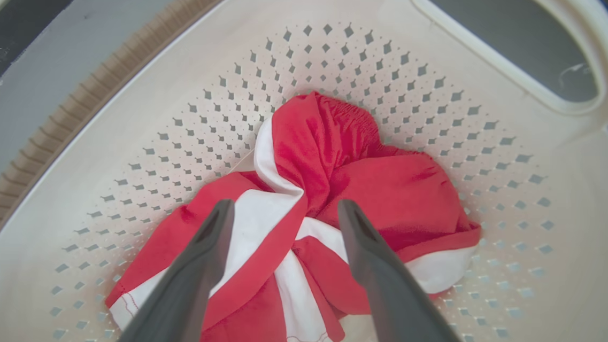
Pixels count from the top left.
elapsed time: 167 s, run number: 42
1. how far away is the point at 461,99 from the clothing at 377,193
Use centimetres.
7.3 cm
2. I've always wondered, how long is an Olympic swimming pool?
50 metres
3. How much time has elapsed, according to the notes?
167 s
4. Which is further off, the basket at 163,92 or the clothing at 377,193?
the clothing
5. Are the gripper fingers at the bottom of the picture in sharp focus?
No, they look blurry.
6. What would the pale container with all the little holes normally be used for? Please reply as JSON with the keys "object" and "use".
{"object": "basket", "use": "holding or carrying laundry"}
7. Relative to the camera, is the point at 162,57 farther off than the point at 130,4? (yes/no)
no
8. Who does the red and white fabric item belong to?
Can't tell from the photo.
